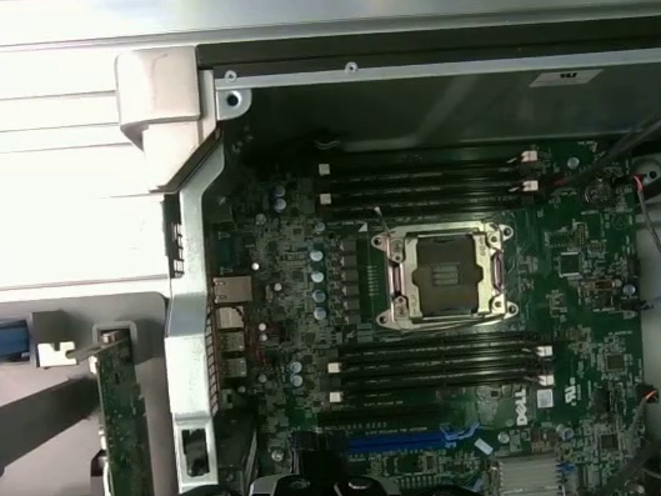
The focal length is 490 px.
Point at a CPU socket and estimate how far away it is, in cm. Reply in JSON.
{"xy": [444, 266], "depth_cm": 35.2}
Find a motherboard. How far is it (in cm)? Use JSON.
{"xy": [430, 307], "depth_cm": 35.2}
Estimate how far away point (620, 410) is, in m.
0.359
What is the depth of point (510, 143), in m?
0.347
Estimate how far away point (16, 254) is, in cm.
37.0
